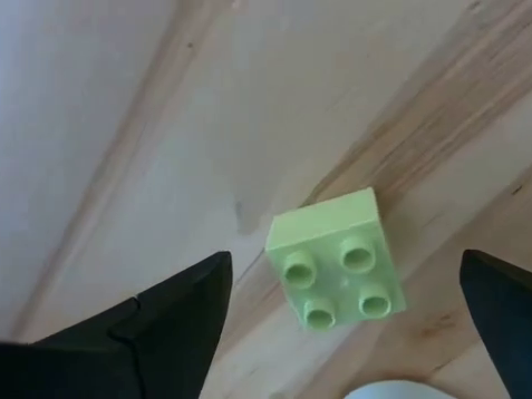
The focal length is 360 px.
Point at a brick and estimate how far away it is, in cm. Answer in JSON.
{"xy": [337, 275], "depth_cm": 9.7}
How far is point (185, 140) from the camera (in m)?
0.103
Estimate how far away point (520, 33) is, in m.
0.086
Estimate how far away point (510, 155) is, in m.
0.100
